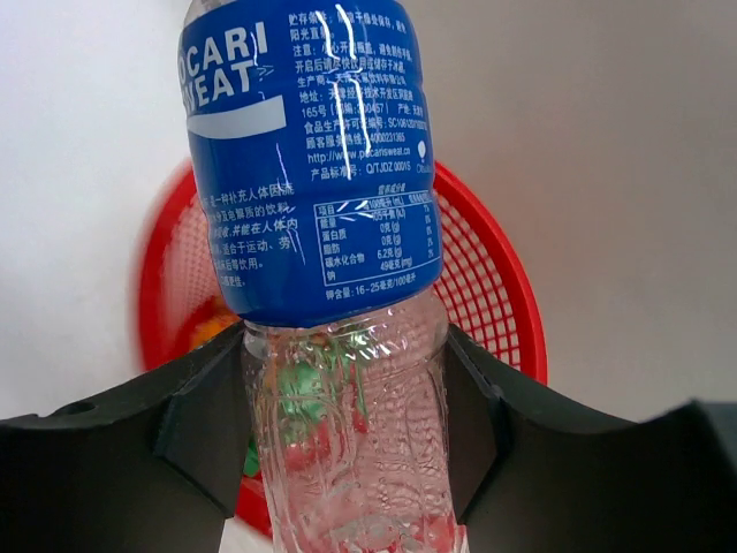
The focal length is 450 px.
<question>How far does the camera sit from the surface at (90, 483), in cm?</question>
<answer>8 centimetres</answer>
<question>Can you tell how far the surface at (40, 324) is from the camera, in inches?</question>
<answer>14 inches</answer>
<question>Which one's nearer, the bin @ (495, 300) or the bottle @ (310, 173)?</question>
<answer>the bottle</answer>
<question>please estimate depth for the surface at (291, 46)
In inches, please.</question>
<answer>5 inches</answer>
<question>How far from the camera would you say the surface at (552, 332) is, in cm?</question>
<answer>45 centimetres</answer>
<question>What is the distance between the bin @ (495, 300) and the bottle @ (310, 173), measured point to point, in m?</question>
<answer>0.25 metres</answer>
